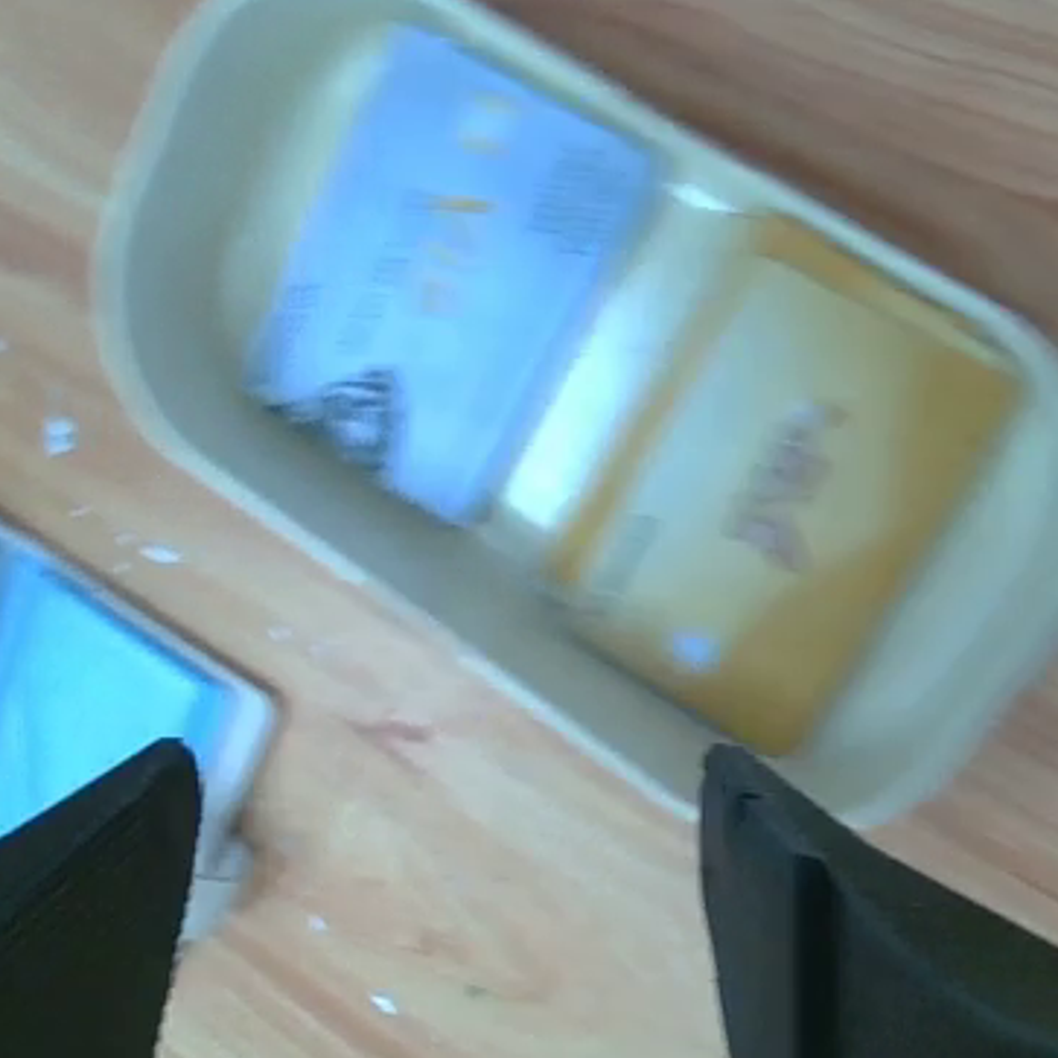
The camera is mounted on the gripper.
Where would you grab the yellow-orange card at pixel (x=791, y=485), its left or right side, to pull it out toward the nearest side edge of the image?
Right.

Which side of the yellow-orange card at pixel (x=791, y=485) is the whitish card at pixel (x=456, y=266) not on, left or right?
Right.

Should a rope on the tray at pixel (x=150, y=295) be pulled leftwards to centre it in the frame?
No.

After a horizontal flip of this frame, like a selfie preview, where would the tray at pixel (x=150, y=295) appear: left or right?
Right.

